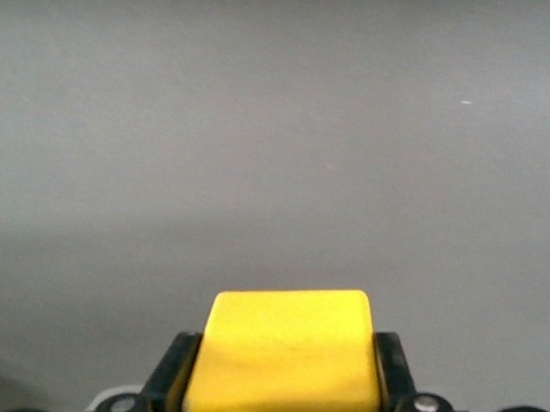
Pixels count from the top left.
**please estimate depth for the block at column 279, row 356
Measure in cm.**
about 15.1 cm

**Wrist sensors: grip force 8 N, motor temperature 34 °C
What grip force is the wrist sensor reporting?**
The grip force is 8 N.

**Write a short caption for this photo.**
Yellow block against plain grey

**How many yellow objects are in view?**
There is one yellow object in view.

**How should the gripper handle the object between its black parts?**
Grip both sides evenly and gently

